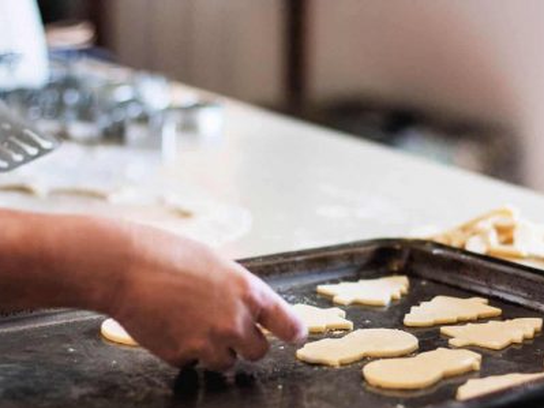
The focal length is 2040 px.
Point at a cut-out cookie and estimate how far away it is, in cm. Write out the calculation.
Location: (359, 347)
Edge pixels: (297, 355), (417, 340)
Span in the image = √((417 - 297)² + (355 - 340)²) = 121 px
Actual span ≈ 7.3 cm
Depth = focal length · actual span / span in the image = 2040 · 7.3 / 121 = 123.1 cm
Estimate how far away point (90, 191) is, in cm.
173.7
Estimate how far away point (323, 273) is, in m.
1.419
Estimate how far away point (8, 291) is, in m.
1.127
